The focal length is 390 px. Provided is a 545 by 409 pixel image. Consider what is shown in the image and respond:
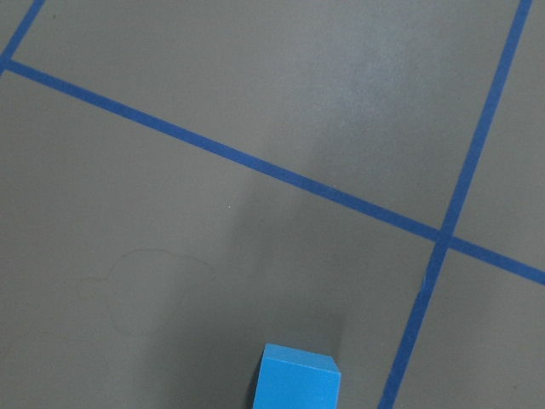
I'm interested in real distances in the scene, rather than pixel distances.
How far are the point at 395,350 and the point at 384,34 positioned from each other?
0.259 metres

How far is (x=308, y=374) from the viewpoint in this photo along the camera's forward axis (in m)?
0.244

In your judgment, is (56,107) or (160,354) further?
(56,107)

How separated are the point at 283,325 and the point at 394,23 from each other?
0.270 metres

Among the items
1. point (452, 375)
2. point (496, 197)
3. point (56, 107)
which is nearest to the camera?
point (452, 375)

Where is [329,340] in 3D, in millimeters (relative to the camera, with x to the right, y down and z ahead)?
(43, 104, 297)

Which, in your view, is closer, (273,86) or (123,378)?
(123,378)

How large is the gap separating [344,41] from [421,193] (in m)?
0.145

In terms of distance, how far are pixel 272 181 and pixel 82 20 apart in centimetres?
22.5

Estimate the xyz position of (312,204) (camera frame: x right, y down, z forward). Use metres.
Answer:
(0.031, 0.001, 0.314)

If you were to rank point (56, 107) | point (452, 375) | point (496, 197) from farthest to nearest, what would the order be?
point (56, 107) > point (496, 197) > point (452, 375)

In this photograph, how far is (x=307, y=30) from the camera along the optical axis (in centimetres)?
34.0

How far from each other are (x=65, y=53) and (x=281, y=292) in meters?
0.277

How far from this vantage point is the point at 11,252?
0.314m

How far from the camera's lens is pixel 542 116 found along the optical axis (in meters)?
0.321

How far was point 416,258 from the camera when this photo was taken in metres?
0.305

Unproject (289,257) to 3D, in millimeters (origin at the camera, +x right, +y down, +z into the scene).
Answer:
(13, 43, 308)

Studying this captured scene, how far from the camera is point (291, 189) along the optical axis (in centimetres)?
31.7

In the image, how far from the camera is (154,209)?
1.041 ft

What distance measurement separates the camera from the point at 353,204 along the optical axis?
1.027ft

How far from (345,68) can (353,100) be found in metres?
0.029

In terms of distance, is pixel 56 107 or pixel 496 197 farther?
pixel 56 107

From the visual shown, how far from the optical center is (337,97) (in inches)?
12.94
